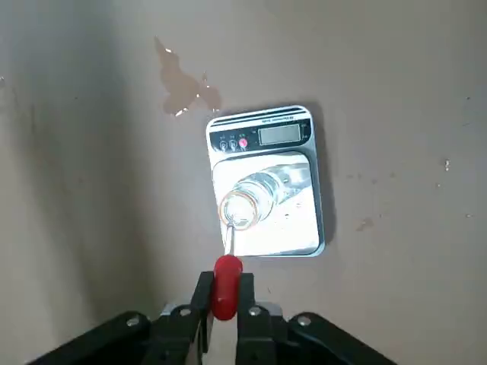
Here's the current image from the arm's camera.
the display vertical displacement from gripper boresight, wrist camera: Up: 9.0 cm
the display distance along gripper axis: 24.2 cm
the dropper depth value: 13.5 cm
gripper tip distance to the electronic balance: 25.2 cm
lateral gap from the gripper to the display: Right: 5.3 cm
